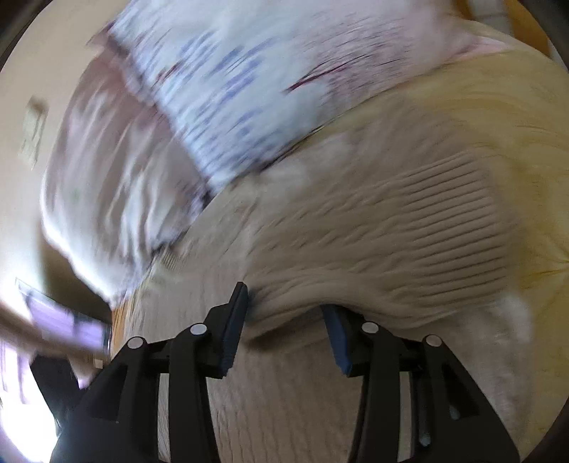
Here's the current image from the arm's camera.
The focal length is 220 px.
the spot at pixel (207, 107) depth value = 0.203 m
est. distance the spot at pixel (421, 394) to the spot at pixel (149, 249) = 0.418 m
distance between the spot at pixel (183, 60) and the spot at pixel (207, 107) = 0.072 m
further back: the spot at pixel (343, 113) or the spot at pixel (101, 189) = the spot at pixel (101, 189)
